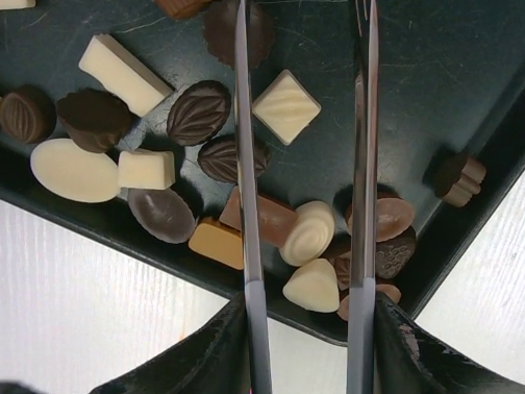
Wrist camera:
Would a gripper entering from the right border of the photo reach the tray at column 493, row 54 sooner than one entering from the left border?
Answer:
yes
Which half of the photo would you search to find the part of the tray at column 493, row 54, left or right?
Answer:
right
